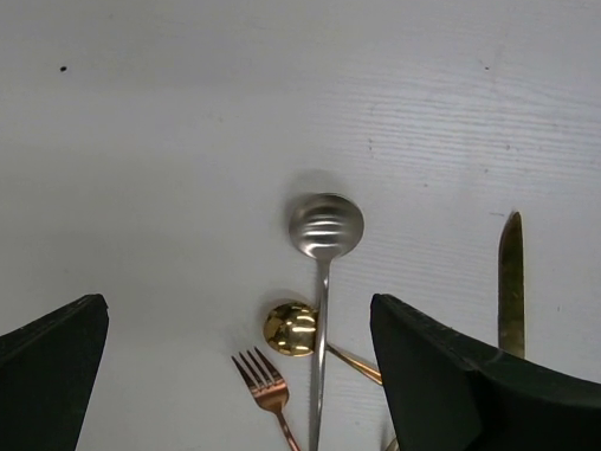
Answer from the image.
Q: Sweeping a ruler's edge bottom-to-top across the picture, which object does it meet first, the gold spoon seen at [290, 324] or the silver spoon seen at [327, 224]?
A: the gold spoon
Q: From the camera's own point of view, is the serrated gold knife seen at [511, 319] toward its left or right?
A: right
Q: If this image were rotated a full 360 degrees, on which side of the silver spoon seen at [327, 224] would the serrated gold knife seen at [511, 319] be, right or left?
A: right
Q: If the gripper moved right, as seen from its wrist camera, would that carry it toward the silver spoon seen at [327, 224]?
A: yes
